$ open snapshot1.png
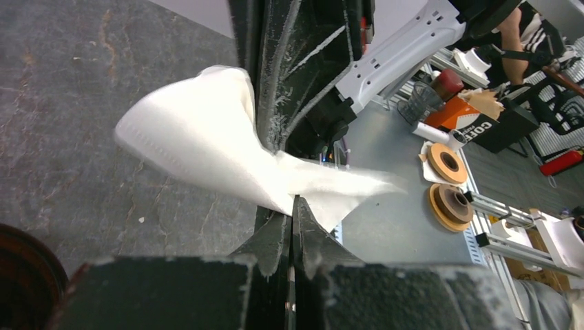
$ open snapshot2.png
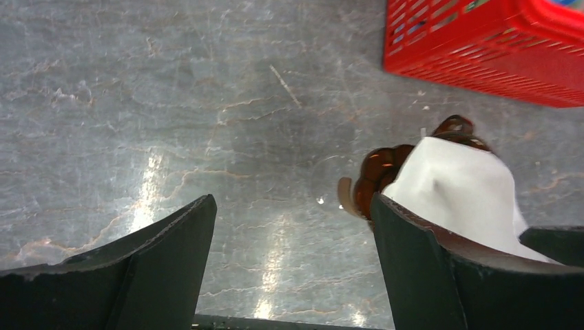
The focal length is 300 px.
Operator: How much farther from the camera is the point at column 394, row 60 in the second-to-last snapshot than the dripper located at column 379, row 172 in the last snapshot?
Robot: 15.6 cm
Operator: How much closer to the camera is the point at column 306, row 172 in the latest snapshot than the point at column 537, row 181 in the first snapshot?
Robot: 269.4 cm
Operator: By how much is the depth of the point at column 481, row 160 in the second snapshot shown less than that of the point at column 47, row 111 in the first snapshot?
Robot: 21.3 cm
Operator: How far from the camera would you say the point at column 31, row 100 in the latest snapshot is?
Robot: around 31.8 cm
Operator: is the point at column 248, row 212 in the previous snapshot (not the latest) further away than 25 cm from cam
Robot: yes
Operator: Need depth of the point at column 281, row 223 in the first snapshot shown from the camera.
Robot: around 10.4 cm
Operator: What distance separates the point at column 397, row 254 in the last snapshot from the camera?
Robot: around 11.3 cm
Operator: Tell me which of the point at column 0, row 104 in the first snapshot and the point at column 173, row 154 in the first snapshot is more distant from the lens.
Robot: the point at column 0, row 104 in the first snapshot
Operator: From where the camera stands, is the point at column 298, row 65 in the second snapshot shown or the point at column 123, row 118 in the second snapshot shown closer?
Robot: the point at column 123, row 118 in the second snapshot shown
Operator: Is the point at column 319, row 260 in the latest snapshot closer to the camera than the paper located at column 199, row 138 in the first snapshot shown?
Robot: no
